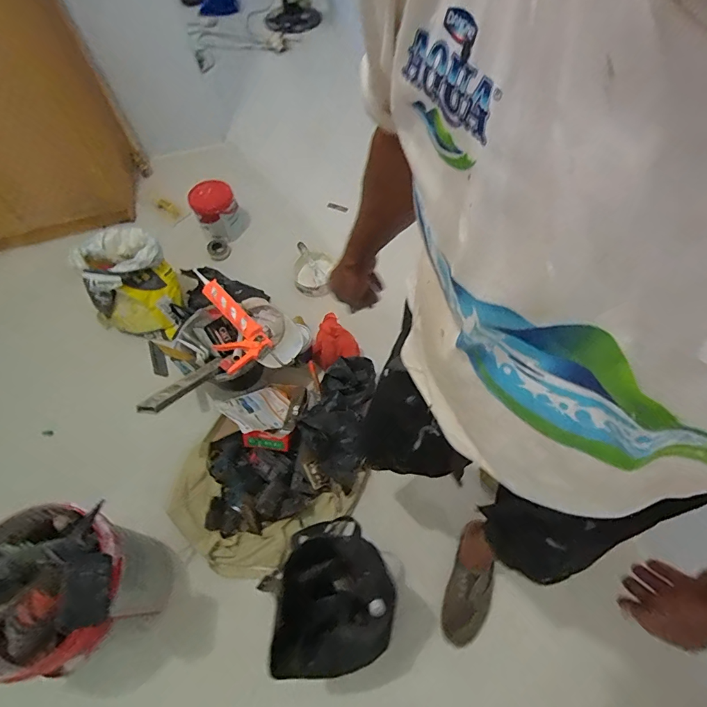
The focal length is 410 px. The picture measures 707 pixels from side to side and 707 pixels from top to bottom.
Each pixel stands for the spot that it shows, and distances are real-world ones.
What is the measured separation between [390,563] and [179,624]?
63.5cm

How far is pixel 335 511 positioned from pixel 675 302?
1.142 meters

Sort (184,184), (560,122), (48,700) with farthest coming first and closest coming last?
(184,184) > (48,700) > (560,122)

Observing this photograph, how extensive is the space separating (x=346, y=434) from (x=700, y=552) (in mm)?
895

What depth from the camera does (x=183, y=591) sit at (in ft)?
4.037

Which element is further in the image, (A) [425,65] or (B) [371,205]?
(B) [371,205]

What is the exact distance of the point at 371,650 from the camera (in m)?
0.842

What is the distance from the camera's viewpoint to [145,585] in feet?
3.467

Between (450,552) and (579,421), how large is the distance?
106.4 centimetres

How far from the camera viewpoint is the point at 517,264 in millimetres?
201

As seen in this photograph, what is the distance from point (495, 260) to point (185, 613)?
140.5cm

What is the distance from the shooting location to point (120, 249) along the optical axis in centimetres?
142.6

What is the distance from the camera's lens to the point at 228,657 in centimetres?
110.9

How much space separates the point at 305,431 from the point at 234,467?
0.224 metres

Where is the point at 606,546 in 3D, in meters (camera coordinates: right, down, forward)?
(0.358, 0.273, 0.585)

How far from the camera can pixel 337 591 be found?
975mm

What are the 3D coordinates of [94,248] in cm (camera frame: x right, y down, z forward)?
(-86.0, -34.8, 137.3)

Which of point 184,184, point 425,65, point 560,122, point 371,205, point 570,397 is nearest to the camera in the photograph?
point 560,122

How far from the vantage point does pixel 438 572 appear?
3.740 feet

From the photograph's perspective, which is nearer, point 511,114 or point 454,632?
point 511,114

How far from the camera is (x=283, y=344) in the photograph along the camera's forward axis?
131.3 cm

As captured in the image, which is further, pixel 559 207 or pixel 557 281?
pixel 557 281

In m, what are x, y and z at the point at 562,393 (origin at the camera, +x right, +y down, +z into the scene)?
(0.127, 0.024, 0.250)
